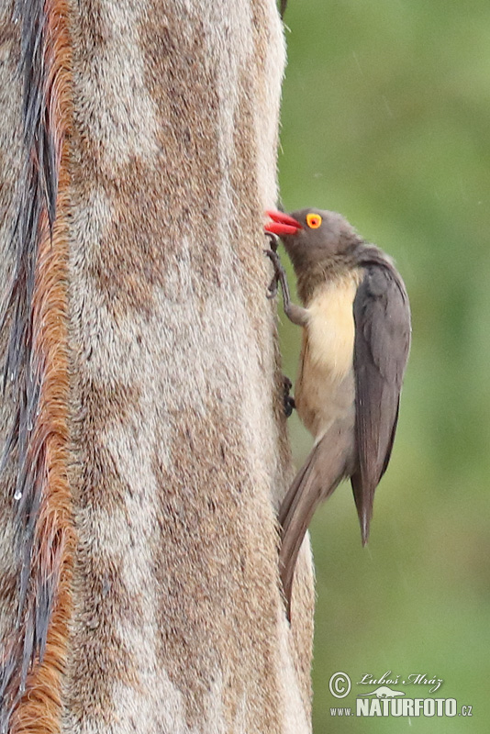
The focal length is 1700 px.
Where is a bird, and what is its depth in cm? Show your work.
Pixel: (339, 365)
Endpoints: (287, 613), (342, 216)
Size in the image = √((342 - 287)² + (613 - 216)²) = 401 px
Real size ≈ 17.5 cm
Distance from the camera = focal length · real size / size in the image = 1700 · 17.5 / 401 = 74.2 cm
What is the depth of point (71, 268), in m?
0.583
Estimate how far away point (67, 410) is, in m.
0.575
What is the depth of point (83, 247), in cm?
58.7
